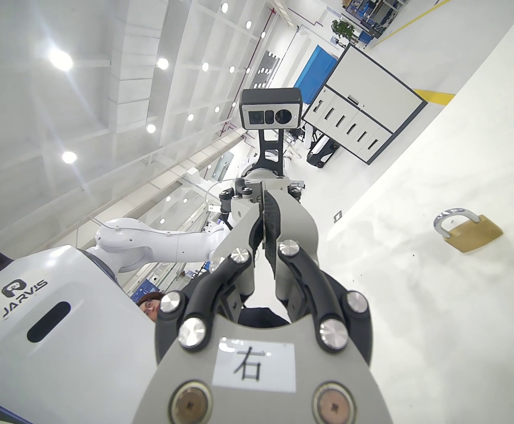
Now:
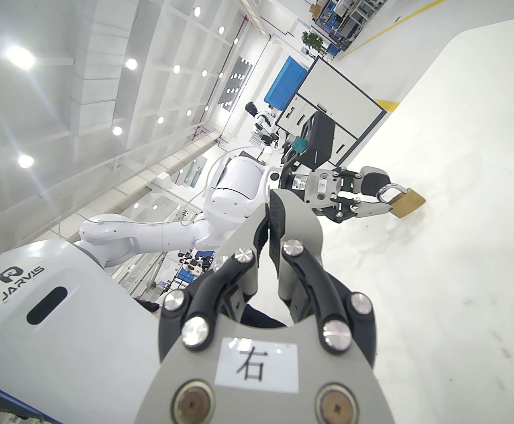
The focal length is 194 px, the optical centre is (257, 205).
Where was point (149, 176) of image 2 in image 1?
[179, 171]
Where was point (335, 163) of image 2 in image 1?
[366, 159]
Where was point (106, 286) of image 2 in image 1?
[112, 298]
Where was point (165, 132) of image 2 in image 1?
[195, 129]
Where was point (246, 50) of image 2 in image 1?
[273, 43]
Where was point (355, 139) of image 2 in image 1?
[391, 134]
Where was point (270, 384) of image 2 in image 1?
on the gripper
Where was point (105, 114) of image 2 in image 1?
[139, 113]
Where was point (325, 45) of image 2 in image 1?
[356, 33]
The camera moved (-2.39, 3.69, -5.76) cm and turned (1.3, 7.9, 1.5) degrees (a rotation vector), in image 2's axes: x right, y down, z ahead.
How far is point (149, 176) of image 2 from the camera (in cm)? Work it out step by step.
In image 1: (179, 171)
Lens distortion: small
With the camera's turn undone = (179, 171) rotated by (-1.3, -7.9, -1.5) degrees = (145, 176)
Shift in x = 145 - 149 = -4 px, too small to triangulate
Estimated depth ~ 460.4 cm
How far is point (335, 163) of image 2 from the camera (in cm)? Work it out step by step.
In image 1: (366, 159)
Lens distortion: small
With the camera's turn undone = (366, 159) rotated by (-1.3, -7.9, -1.5) degrees = (332, 164)
Shift in x = 332 - 335 = -3 px, too small to triangulate
Estimated depth ~ 215.2 cm
